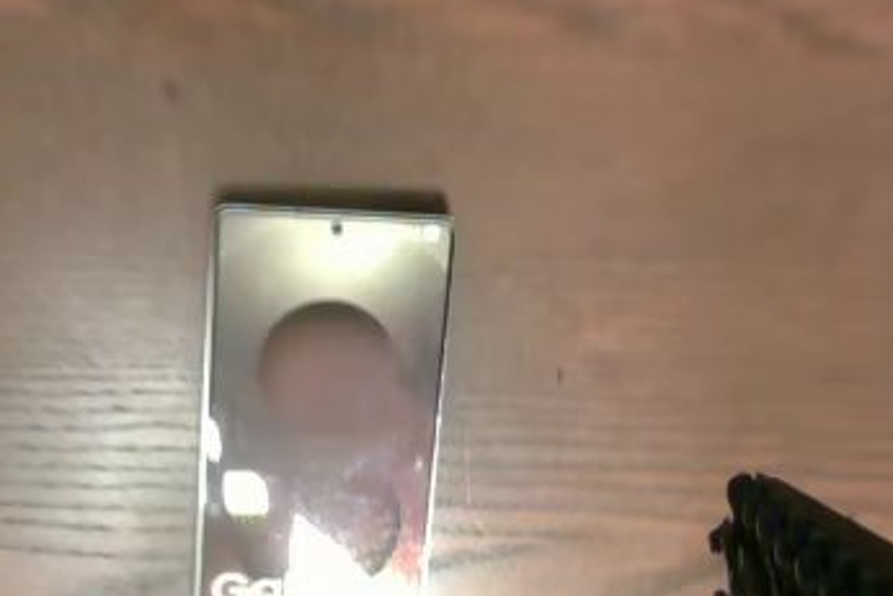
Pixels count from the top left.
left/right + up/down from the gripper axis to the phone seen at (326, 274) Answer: left: 9mm, down: 59mm
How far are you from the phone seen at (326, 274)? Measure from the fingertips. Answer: 172mm
